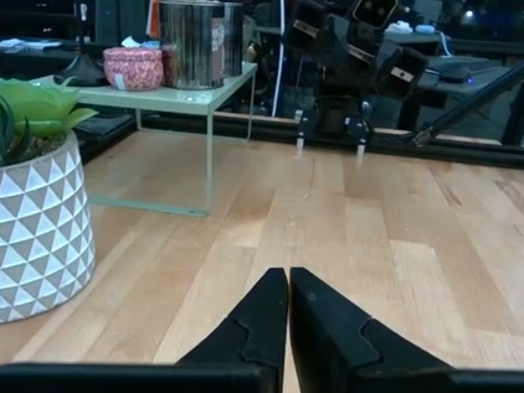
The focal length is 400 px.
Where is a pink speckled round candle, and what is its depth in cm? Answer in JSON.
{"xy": [134, 63], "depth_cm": 41.5}
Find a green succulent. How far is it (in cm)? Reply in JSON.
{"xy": [42, 103], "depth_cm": 27.4}
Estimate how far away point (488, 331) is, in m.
0.319
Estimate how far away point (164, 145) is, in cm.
68.5
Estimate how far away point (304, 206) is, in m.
0.506
